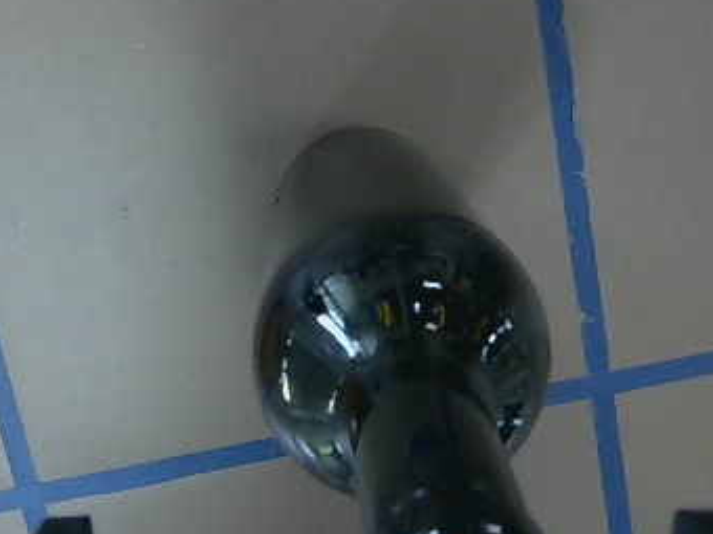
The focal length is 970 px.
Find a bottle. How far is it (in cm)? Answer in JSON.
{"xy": [401, 350], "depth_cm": 20.9}
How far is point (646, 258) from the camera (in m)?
0.388
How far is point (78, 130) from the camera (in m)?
0.375
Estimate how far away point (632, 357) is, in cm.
39.8
